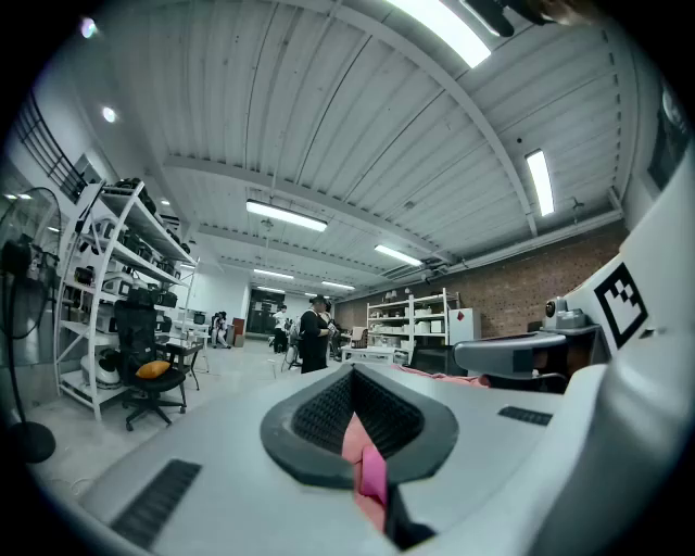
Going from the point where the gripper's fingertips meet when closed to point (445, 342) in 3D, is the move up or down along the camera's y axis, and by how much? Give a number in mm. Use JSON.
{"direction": "down", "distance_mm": 1200}

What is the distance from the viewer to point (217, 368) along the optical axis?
2.41 meters

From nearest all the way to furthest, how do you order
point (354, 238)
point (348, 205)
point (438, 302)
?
point (348, 205)
point (354, 238)
point (438, 302)

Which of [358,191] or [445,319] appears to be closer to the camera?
[358,191]

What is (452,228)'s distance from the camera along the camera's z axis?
8.740 ft

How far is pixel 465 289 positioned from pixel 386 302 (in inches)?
92.25

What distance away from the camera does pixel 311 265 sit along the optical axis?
5.00 meters

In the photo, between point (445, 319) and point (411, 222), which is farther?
point (445, 319)

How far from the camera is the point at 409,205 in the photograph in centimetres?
228.4

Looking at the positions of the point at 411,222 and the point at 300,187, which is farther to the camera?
the point at 411,222

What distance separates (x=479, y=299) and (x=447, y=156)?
2977mm

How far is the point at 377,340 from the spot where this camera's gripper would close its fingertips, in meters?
5.06

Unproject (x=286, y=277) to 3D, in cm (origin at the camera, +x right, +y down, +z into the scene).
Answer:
(-204.3, -12.8, 496.1)

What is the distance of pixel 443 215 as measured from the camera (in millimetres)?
2375

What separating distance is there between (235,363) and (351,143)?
4.51m

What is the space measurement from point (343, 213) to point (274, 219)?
1.42 meters

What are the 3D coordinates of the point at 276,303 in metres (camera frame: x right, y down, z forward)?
(-2.803, 0.830, 5.820)

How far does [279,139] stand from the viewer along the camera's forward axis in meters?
1.36

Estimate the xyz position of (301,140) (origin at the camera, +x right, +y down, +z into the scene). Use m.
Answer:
(-0.532, -1.514, 1.397)

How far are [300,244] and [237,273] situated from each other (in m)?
3.01

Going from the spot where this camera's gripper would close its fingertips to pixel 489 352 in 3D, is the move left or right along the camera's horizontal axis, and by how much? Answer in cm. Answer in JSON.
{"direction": "right", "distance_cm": 10.5}

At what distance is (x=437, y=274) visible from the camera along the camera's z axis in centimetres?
399.7

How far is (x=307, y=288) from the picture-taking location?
5981 mm

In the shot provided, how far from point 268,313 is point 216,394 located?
4359mm

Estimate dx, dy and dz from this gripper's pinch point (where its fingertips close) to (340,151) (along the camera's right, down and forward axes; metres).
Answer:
(-0.124, -1.494, 1.421)

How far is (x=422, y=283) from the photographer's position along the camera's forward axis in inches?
178.42

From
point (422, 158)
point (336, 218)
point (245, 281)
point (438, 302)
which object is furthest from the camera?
point (245, 281)
